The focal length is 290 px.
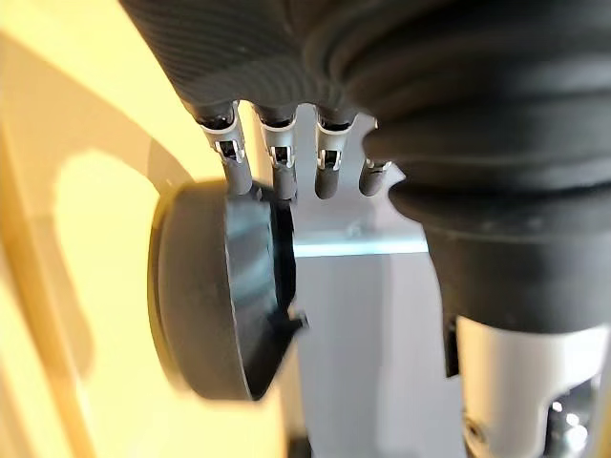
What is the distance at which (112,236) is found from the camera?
14.0cm

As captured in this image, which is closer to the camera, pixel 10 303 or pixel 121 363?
pixel 10 303

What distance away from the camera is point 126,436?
0.139m

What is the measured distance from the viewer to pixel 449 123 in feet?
0.172

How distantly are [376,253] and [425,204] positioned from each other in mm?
823

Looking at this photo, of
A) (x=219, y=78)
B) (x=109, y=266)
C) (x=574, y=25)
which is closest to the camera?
(x=574, y=25)

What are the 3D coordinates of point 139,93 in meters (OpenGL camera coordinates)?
(-0.101, 0.083, -0.167)

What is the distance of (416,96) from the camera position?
5.7 cm

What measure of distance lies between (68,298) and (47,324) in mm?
11

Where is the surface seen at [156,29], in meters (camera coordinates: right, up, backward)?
(-0.037, 0.049, -0.067)

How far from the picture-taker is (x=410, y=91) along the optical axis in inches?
2.24

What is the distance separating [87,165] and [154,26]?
0.300ft

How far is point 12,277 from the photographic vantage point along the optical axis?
0.326 feet

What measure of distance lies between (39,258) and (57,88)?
6.9cm

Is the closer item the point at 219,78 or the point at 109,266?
the point at 219,78

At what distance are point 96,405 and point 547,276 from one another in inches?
6.56

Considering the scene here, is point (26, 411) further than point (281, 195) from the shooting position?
No

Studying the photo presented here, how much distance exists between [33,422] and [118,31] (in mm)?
181

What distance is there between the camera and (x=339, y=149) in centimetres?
15.5

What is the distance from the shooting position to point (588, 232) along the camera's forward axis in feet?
0.157

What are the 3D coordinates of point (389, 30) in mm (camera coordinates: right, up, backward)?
(13, 37, -51)

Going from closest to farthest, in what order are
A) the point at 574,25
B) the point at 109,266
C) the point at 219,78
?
the point at 574,25, the point at 219,78, the point at 109,266

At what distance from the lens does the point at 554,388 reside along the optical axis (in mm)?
55
